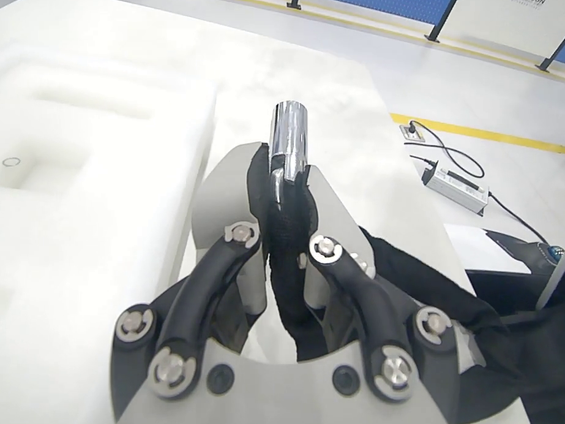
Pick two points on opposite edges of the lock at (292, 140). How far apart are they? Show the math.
Real span: about 1.7 cm
Endpoints: (270, 141), (307, 140)
Span in the image = sqrt((307 - 270)^2 + (141 - 140)^2) = 37 px
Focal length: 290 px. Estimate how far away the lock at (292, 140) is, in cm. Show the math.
Distance = focal length * real span / span in the image = 290 * 1.7 / 37 = 13.3 cm
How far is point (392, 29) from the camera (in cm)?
287.8
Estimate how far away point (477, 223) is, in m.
1.189
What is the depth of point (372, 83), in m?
0.525
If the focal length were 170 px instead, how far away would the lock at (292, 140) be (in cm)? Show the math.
Distance = focal length * real span / span in the image = 170 * 1.7 / 37 = 7.8 cm
